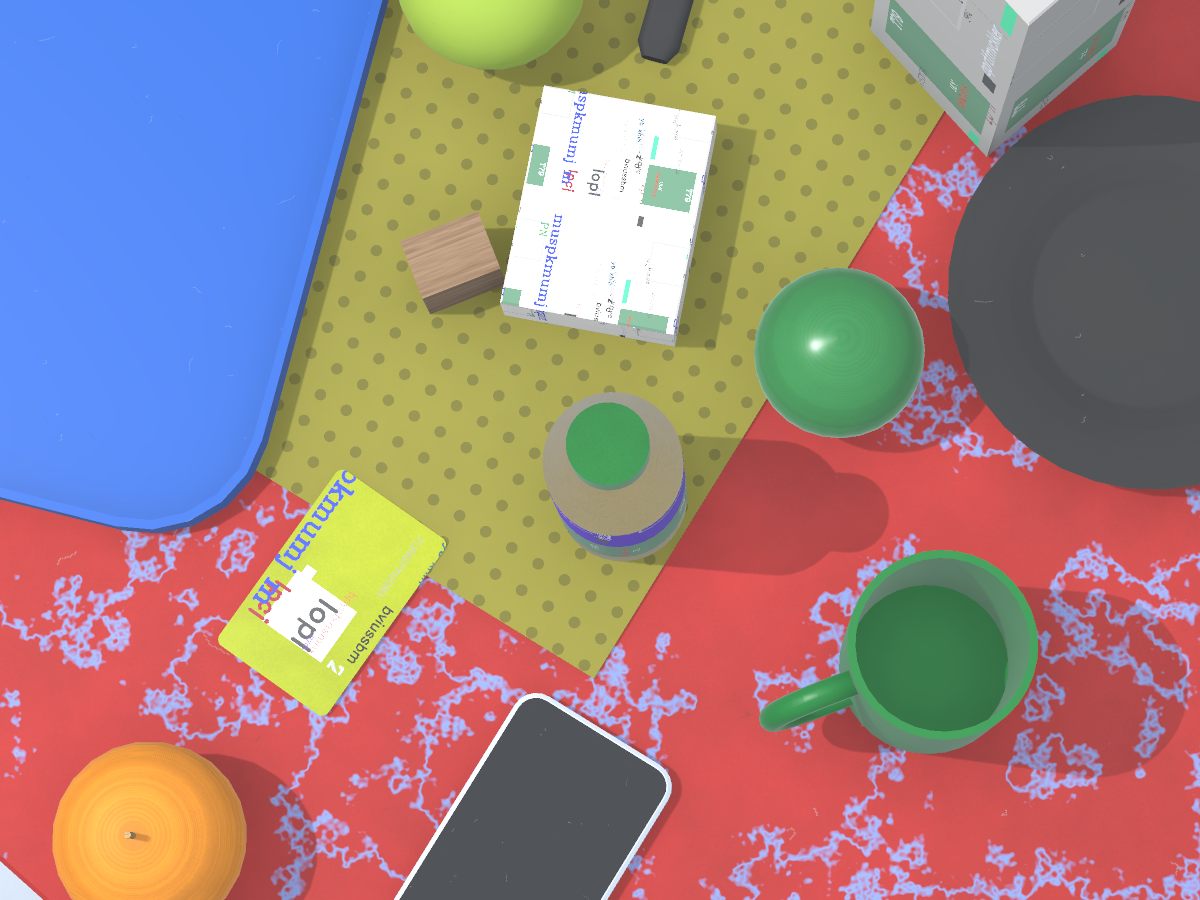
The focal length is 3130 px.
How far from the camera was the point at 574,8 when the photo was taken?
4.078 feet

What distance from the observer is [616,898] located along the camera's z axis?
1234 millimetres

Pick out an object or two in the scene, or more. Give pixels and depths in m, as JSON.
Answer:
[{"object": "box", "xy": [609, 215], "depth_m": 1.245}, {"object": "bottle", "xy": [616, 475], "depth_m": 1.115}]

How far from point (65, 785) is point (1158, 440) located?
1.494 ft

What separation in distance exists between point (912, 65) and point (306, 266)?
257mm

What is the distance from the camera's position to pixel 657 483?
3.753 feet

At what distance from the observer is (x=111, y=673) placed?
49.44 inches

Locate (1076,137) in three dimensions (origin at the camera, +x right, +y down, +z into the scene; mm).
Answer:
(191, -125, 1257)

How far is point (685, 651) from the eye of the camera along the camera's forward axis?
1.25 m

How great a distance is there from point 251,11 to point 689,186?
199 mm

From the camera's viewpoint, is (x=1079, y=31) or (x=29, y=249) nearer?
(x=1079, y=31)

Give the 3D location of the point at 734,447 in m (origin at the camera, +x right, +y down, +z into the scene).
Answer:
(0.054, -0.001, 1.257)

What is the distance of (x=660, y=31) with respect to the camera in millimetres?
1274

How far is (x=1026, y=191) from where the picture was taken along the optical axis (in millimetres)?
1256

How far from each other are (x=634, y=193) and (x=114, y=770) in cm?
30.4

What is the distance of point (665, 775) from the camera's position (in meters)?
1.23

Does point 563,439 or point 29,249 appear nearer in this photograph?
point 563,439
